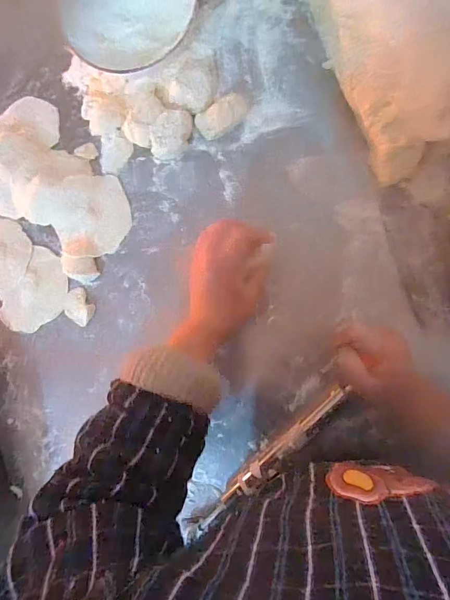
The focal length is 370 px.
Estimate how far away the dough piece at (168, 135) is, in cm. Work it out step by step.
Endpoints: (167, 108), (167, 160)
Physical span ≈ 6.8 cm
Span in the image = 160 - 108 = 52 px
Depth = focal length · physical span / span in the image = 370 · 6.8 / 52 = 48.4 cm
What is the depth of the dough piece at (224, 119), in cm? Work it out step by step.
Endpoints: (199, 133), (245, 98)
Physical span ≈ 7.3 cm
Span in the image = √((245 - 199)² + (133 - 98)²) = 58 px
Depth = focal length · physical span / span in the image = 370 · 7.3 / 58 = 46.6 cm
